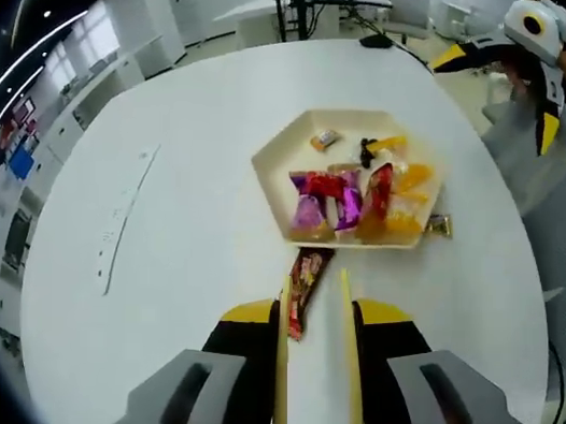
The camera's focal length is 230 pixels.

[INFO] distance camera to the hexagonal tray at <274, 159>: 27.6 centimetres.
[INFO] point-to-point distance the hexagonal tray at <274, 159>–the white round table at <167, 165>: 20.0 centimetres.
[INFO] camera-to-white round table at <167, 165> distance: 34.4 centimetres.
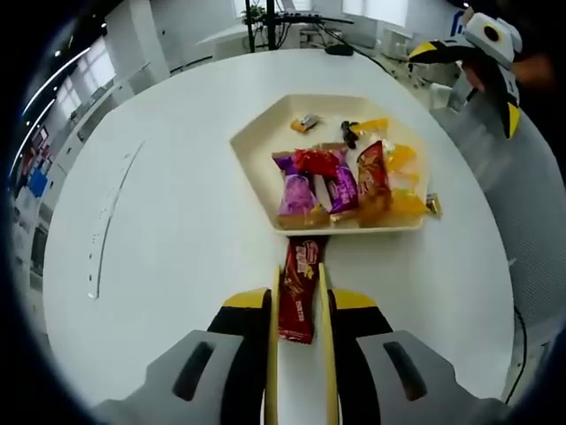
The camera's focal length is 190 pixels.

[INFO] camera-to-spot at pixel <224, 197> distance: 18.5 centimetres.
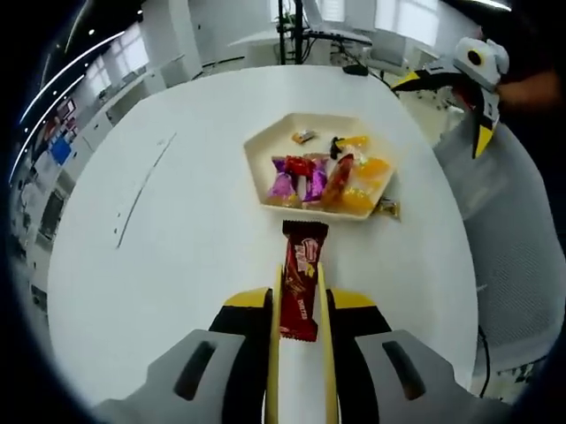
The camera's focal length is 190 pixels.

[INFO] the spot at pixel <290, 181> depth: 22.6 centimetres.
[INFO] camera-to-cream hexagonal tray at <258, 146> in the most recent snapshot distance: 27.3 centimetres.
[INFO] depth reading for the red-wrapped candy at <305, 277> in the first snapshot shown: 19.9 centimetres.
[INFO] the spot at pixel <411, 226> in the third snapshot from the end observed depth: 17.8 centimetres.
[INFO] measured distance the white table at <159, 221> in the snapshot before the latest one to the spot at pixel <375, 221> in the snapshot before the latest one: 22.3 centimetres.
